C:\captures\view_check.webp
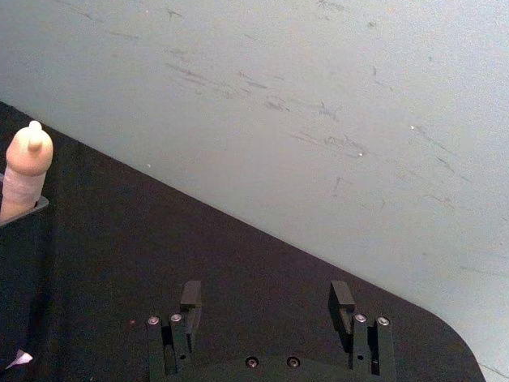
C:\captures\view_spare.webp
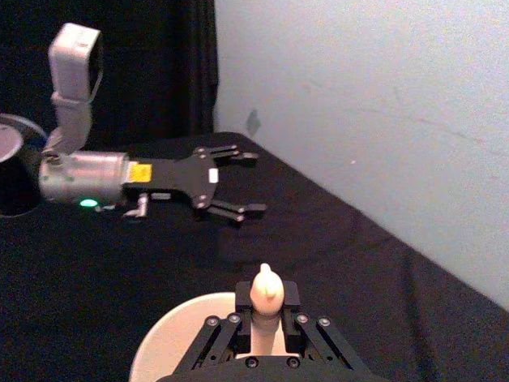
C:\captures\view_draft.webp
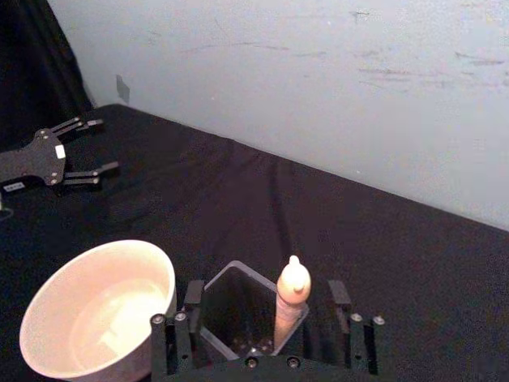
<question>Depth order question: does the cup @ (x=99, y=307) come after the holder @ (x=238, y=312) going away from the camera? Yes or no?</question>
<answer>yes</answer>
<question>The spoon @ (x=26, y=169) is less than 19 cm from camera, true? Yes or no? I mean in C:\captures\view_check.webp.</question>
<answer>yes</answer>
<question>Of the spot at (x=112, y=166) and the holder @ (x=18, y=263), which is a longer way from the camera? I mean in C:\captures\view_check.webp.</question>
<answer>That would be the spot at (x=112, y=166).</answer>
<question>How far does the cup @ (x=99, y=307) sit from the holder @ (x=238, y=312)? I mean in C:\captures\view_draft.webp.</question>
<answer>approx 17.3 cm</answer>
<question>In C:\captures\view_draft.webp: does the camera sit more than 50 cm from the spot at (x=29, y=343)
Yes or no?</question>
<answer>no</answer>
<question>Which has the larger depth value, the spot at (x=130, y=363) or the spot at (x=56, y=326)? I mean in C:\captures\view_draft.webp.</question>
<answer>The spot at (x=56, y=326) is more distant.</answer>
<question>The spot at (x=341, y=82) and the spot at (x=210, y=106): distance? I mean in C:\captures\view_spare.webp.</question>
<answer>It's about 51.2 cm.</answer>
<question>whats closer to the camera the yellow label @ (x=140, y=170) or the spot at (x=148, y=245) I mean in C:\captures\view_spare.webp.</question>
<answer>The yellow label @ (x=140, y=170) is nearer.</answer>
